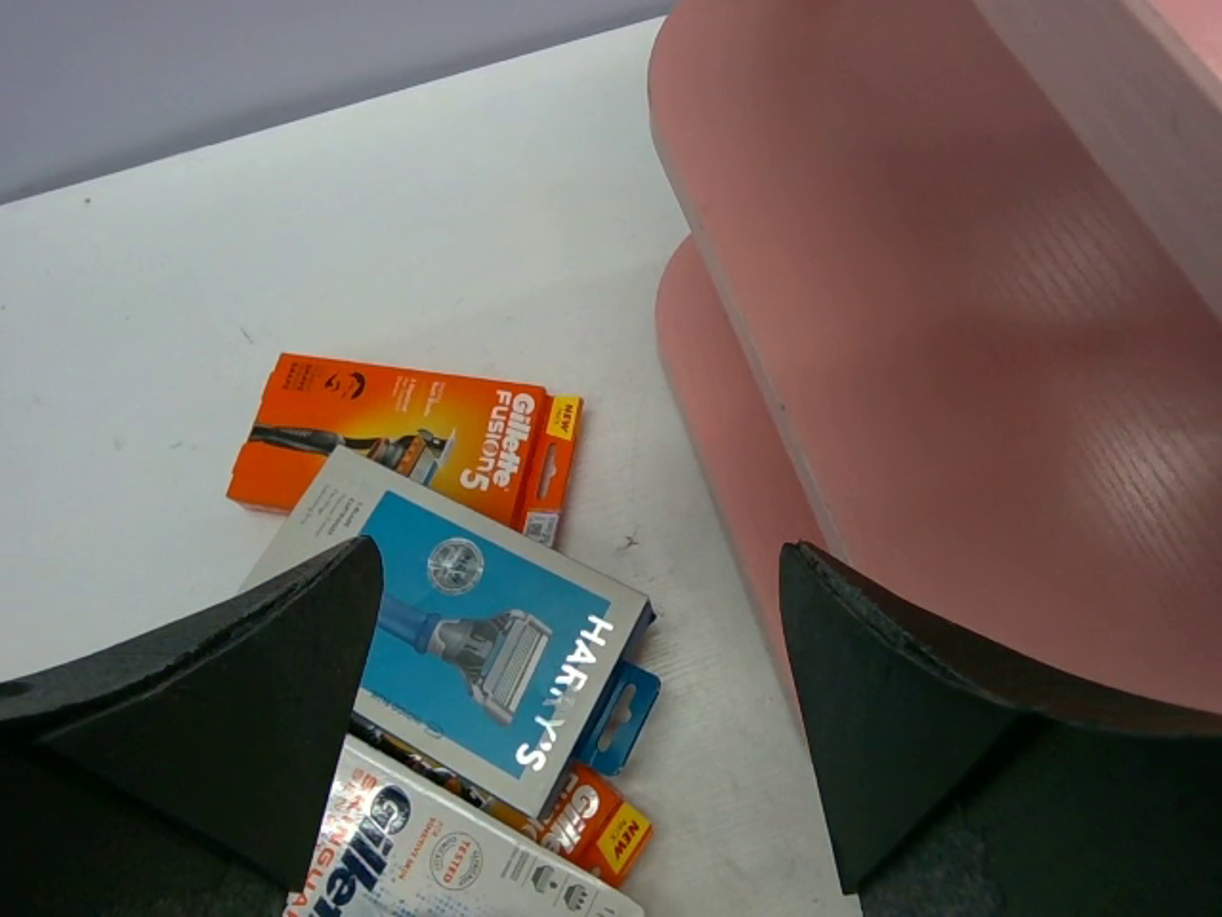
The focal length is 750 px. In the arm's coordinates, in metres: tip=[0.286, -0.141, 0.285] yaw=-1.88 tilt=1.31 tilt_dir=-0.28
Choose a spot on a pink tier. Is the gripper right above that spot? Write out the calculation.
Pink tier: pixel (986, 362)
Going straight down, the gripper lands at: (638, 701)
Gap right in the picture ≈ 0.120 m
Gap up in the picture ≈ 0.088 m
Picture right, in the arm's axes = (cos(yaw), sin(yaw)) = (cos(-1.88), sin(-1.88)) = (-0.304, -0.953)
Picture up, in the arm's axes = (-sin(yaw), cos(yaw)) = (0.953, -0.304)
Move = gap right * picture right + gap up * picture up = 0.120 * (-0.304, -0.953) + 0.088 * (0.953, -0.304) = (0.047, -0.141) m
Goal = tip + move = (0.286, -0.141) + (0.047, -0.141) = (0.333, -0.282) m
Length of the move = sqrt(0.047^2 + (-0.141)^2) = 0.149 m
Lined up (within 0.02 m)? 0.149 >= 0.02, so no
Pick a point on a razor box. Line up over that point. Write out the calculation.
Razor box: pixel (503, 639)
Going straight down, the gripper lands at: (638, 701)
Gap right in the picture ≈ -0.064 m
Gap up in the picture ≈ 0.027 m
Picture right, in the arm's axes = (cos(yaw), sin(yaw)) = (cos(-1.88), sin(-1.88)) = (-0.304, -0.953)
Picture up, in the arm's axes = (-sin(yaw), cos(yaw)) = (0.953, -0.304)
Move = gap right * picture right + gap up * picture up = -0.064 * (-0.304, -0.953) + 0.027 * (0.953, -0.304) = (0.045, 0.053) m
Goal = tip + move = (0.286, -0.141) + (0.045, 0.053) = (0.331, -0.088) m
Length of the move = sqrt(0.045^2 + 0.053^2) = 0.070 m
Already lined up (within 0.02 m)? 0.070 >= 0.02, so no
